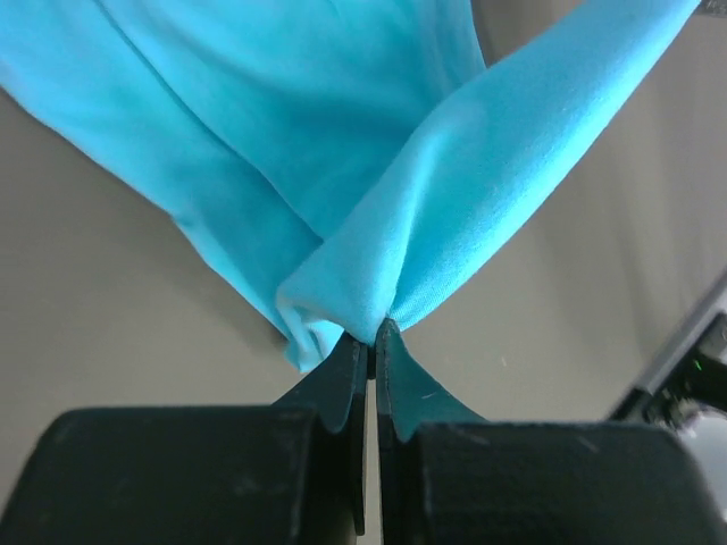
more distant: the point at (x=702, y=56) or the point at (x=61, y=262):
The point at (x=702, y=56)
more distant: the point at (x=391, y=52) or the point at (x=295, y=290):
The point at (x=391, y=52)
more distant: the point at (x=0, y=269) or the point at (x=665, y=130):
The point at (x=665, y=130)
